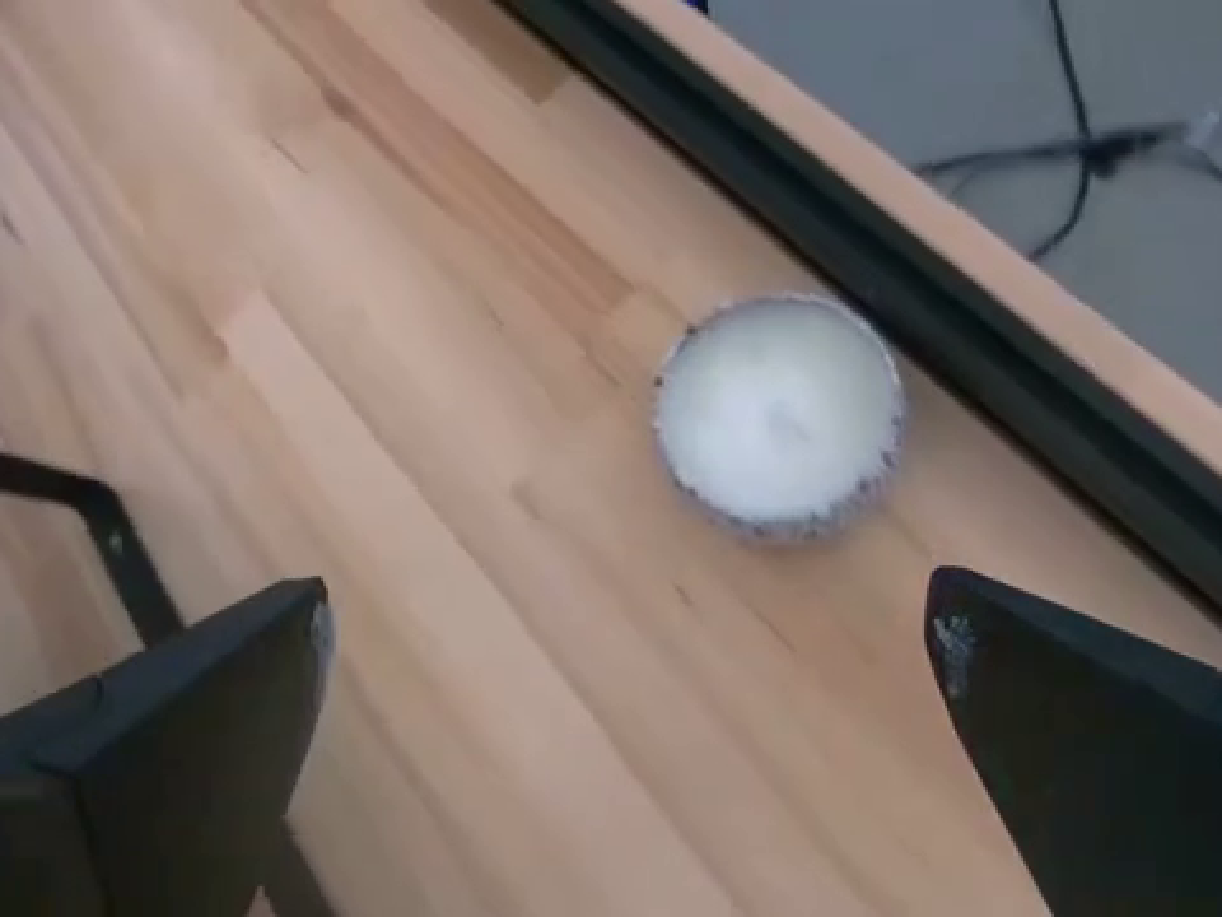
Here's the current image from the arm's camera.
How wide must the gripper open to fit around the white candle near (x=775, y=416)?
5.9 cm

